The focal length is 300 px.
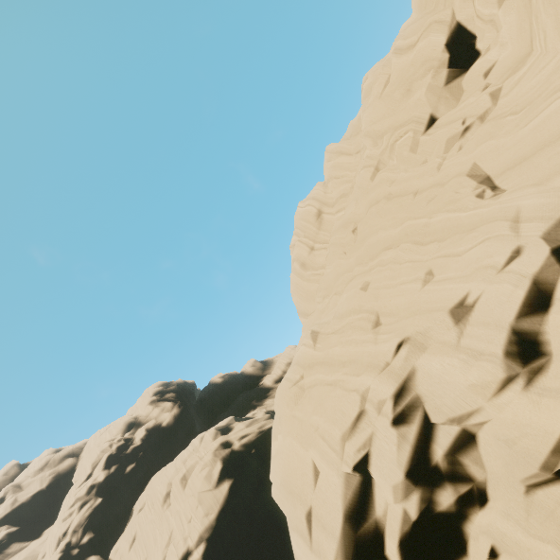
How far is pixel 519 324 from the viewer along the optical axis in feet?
26.7

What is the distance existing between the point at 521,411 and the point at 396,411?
9.78ft

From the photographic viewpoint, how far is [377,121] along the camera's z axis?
18.1 meters

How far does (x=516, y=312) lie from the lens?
822cm

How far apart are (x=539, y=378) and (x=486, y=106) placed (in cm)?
1194

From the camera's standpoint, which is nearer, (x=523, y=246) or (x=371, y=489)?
(x=523, y=246)

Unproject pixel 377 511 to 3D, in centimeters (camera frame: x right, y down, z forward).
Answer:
(302, 707, 924)

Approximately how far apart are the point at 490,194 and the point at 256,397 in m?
75.4

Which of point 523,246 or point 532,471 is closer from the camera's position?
point 532,471

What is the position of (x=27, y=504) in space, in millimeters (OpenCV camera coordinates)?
(-52346, 46762, 64675)

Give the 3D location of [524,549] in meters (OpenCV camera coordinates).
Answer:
(5.98, 6.56, 7.28)

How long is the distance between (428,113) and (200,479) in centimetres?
5336

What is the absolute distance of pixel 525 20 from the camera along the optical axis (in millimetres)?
11894

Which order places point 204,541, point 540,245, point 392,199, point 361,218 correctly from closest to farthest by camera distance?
point 540,245 → point 392,199 → point 361,218 → point 204,541

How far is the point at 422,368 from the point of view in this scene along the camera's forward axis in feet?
28.9

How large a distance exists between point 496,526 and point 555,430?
3342 mm

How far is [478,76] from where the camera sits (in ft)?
45.6

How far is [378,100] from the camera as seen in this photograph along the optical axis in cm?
1796

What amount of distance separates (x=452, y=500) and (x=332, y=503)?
355cm

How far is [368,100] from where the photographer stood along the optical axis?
18.9 m

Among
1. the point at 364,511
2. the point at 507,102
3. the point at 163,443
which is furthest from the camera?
the point at 163,443

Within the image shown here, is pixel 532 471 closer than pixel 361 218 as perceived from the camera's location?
Yes

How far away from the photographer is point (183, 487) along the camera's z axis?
155 feet
